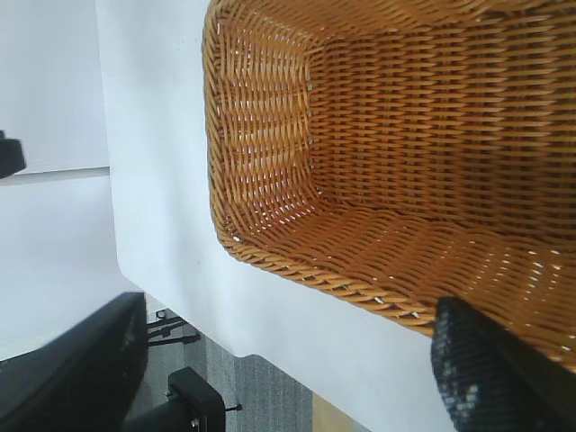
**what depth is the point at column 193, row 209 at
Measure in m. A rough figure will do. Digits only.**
0.55

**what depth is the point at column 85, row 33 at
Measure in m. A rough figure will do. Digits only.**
0.71

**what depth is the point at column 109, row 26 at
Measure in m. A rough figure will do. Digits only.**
0.67

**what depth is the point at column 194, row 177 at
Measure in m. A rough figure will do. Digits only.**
0.54

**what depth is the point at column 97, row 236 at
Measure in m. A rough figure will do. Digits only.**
0.79

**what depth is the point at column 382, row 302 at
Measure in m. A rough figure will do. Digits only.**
0.24

